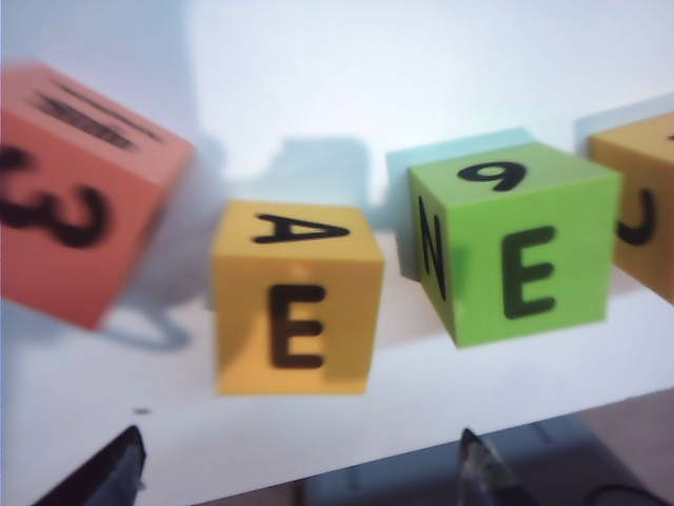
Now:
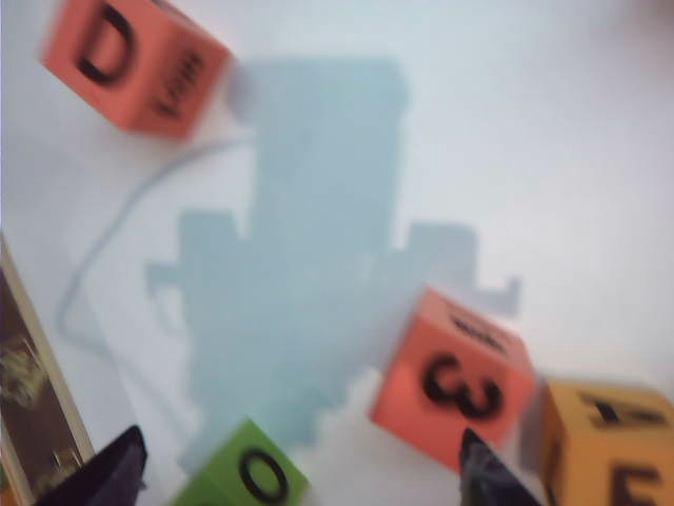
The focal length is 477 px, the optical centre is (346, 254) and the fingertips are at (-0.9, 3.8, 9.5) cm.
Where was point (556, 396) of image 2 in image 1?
[225, 218]
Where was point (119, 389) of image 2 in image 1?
out of view
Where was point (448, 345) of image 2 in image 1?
[20, 137]
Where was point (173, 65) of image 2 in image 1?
out of view
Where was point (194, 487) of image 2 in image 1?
out of view
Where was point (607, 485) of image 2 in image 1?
[265, 309]
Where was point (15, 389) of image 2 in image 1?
out of view
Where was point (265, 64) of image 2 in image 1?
out of view
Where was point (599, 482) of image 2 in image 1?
[256, 307]
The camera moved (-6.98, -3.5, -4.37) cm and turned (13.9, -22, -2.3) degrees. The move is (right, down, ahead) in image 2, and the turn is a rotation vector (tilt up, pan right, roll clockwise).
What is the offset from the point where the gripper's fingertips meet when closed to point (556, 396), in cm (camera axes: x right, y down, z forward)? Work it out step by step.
Same point in image 1: (225, 218)
Lens distortion: small
With the camera's turn undone = (225, 218) rotated by (-13.9, 22, 2.3) degrees = (411, 334)
Disparity in x = 411 - 556 = -145 px
Pixels from centre = 411 - 346 = 65 px
Depth = (focal length × move right - pixels from centre × move ahead) / disparity = (477 × (-6.98) - 65 × (-4.37)) / (-145) = (-3329.46 - (-284.05)) / (-145) = -3045.41 / (-145) = 21.0 cm
Right of the camera = (x - centre x) × depth / focal length = (556 - 346) × 21.0 / 477 = 9.2 cm
Down from the camera = (y - centre y) × depth / focal length = (396 - 254) × 21.0 / 477 = 6.3 cm
Offset = (right, down, depth) - fingertips = (9.2, 6.3, 21.0) - (-0.9, 3.8, 9.5) = (10.1, 2.5, 11.5) cm
Would closing now pinch that exact spot? no
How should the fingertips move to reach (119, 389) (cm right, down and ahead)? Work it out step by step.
Same point in image 1: out of view, so can't triangulate
Depth by eye ≈ 29.7 cm
Right of the camera ≈ -14.0 cm
Down from the camera ≈ 8.3 cm
Offset = (right, down, depth) - fingertips = (-14.0, 8.3, 29.7) - (-0.9, 3.8, 9.5) = (-13.1, 4.5, 20.2) cm
Would closing now pinch that exact spot? no
